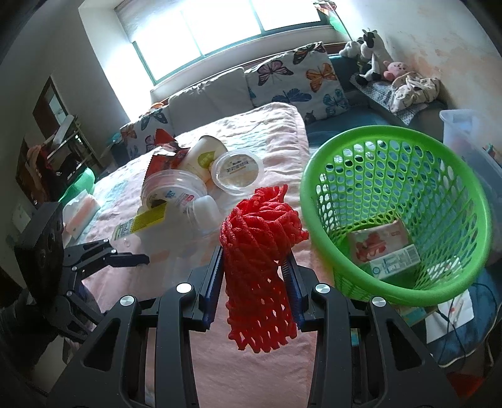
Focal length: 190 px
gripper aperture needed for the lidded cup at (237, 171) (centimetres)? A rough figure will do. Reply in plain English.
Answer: The real width of the lidded cup at (237, 171) is roughly 7 centimetres.
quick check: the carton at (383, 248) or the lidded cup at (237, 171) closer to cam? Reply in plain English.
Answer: Comparing the carton at (383, 248) with the lidded cup at (237, 171), the nearer to the camera is the lidded cup.
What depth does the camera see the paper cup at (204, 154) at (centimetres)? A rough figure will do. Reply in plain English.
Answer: Looking through the camera, the paper cup at (204, 154) is about 29 centimetres away.
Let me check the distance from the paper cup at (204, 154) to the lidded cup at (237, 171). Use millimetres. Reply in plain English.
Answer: The estimated distance from the lidded cup at (237, 171) to the paper cup at (204, 154) is 77 millimetres.
